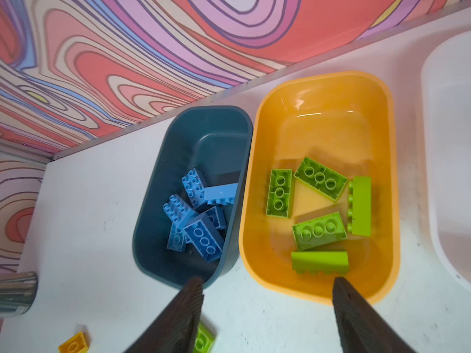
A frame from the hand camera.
In standard image coordinates, is the x value of the yellow-orange container located at x=326, y=116 less than half the image width?
Options: yes | no
no

Reading the photo left to right like a line of English text, do you come to the yellow-orange container located at x=326, y=116 after or before the photo's centre?
Options: after | before
after

